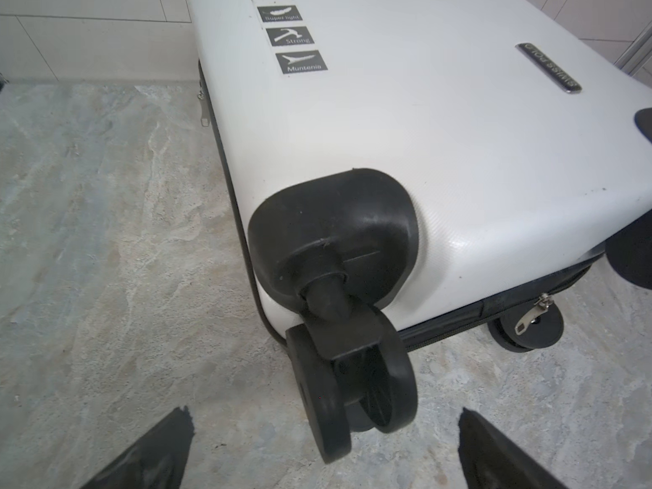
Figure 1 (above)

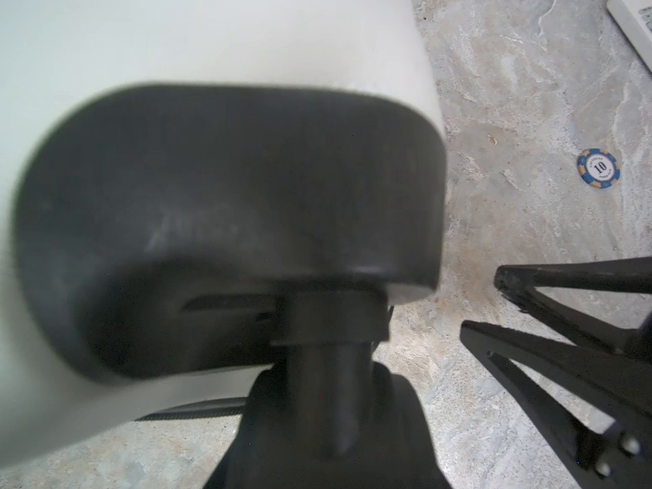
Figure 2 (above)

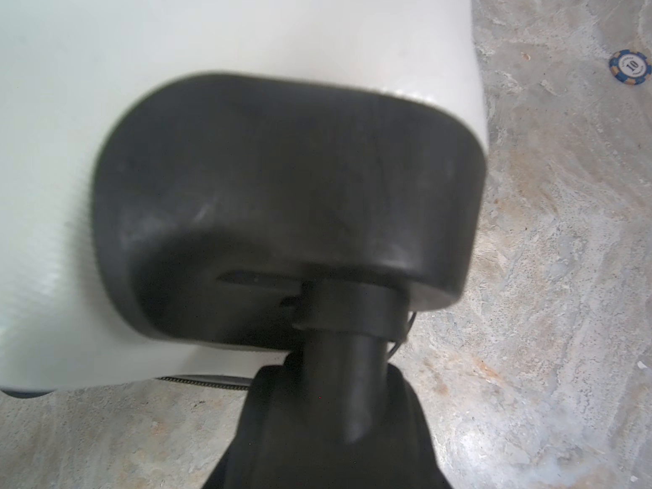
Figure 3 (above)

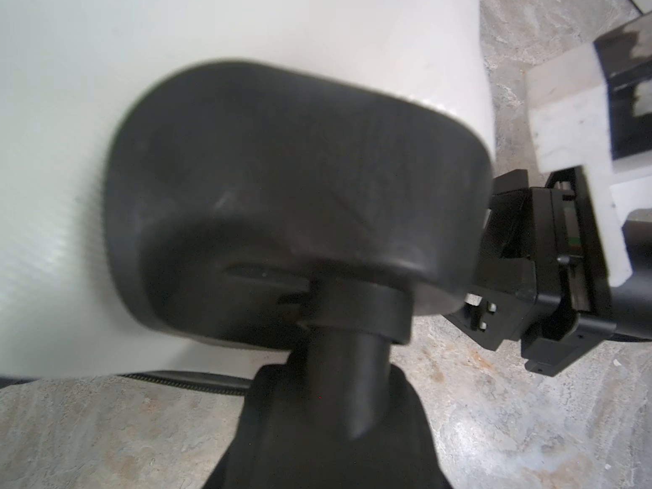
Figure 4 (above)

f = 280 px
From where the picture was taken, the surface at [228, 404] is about 22.1 cm away.
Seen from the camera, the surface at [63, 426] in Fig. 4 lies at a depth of 20.8 cm.
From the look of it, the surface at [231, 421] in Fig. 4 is 21.8 cm from the camera.
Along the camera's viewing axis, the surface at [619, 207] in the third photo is 27.8 cm out.
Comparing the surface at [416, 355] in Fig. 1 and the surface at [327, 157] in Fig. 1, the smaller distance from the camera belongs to the surface at [327, 157] in Fig. 1.
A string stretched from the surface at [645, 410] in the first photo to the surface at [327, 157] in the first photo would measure 44.0 cm.
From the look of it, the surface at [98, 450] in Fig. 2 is 21.0 cm from the camera.
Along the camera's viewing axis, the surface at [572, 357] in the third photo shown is 24.1 cm out.
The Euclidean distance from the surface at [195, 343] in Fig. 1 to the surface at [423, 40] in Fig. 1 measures 31.8 cm.
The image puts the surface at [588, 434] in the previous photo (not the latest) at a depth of 22.5 cm.
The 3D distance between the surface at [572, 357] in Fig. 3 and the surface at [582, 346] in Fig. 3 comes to 1.3 cm.
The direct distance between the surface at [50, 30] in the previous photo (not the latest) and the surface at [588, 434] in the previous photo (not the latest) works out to 36.4 cm.
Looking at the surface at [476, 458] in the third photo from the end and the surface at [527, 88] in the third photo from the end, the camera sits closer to the surface at [476, 458] in the third photo from the end.
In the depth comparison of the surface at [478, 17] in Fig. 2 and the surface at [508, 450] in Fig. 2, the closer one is the surface at [508, 450] in Fig. 2.
